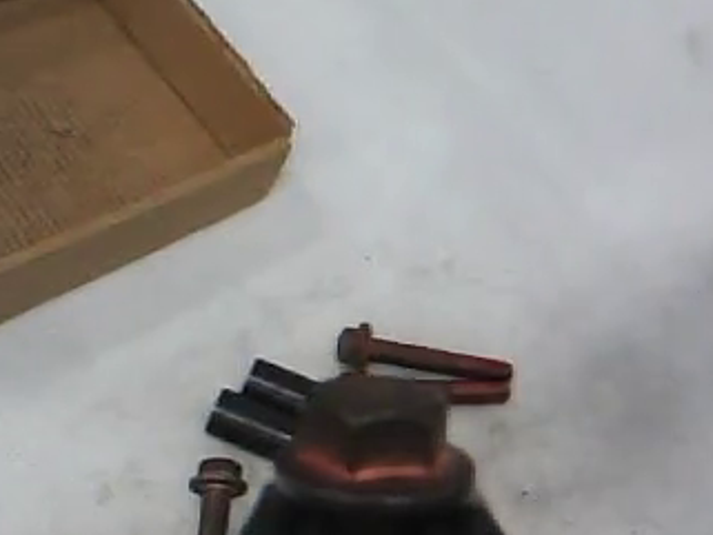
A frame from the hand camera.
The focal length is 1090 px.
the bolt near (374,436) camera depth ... 4 inches
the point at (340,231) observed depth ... 19 inches
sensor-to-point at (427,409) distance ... 4 inches
